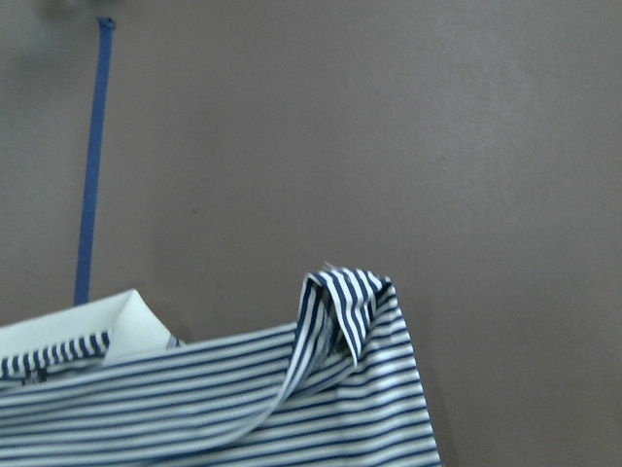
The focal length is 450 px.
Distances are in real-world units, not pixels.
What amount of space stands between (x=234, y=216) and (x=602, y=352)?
0.205 metres

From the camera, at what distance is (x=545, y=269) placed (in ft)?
0.756

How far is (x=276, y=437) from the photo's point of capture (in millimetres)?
225

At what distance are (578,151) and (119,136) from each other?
0.282 m

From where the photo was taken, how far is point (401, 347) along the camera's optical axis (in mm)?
224

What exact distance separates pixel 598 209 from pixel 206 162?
8.82 inches

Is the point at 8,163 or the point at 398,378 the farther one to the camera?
the point at 8,163

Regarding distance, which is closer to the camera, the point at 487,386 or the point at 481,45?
the point at 487,386

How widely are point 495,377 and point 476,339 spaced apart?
20 mm

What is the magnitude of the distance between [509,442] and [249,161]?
206mm

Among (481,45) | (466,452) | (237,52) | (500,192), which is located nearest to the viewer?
(466,452)

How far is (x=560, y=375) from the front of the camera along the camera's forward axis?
0.216 m

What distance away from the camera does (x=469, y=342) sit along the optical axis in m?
0.228

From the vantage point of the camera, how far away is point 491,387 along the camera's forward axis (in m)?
0.220

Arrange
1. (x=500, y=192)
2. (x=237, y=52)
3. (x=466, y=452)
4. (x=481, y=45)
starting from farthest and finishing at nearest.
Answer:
(x=237, y=52) > (x=481, y=45) > (x=500, y=192) > (x=466, y=452)

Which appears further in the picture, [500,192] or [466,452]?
[500,192]

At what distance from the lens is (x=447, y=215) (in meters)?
0.247

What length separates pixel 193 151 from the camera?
0.948 ft

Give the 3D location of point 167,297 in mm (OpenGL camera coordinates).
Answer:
(-85, -38, -265)

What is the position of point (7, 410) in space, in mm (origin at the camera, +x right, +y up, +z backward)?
(-176, -103, -258)

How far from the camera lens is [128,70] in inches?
12.49

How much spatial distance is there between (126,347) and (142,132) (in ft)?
0.460

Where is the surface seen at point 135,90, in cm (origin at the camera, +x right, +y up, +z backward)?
(-12.2, 9.8, -31.2)
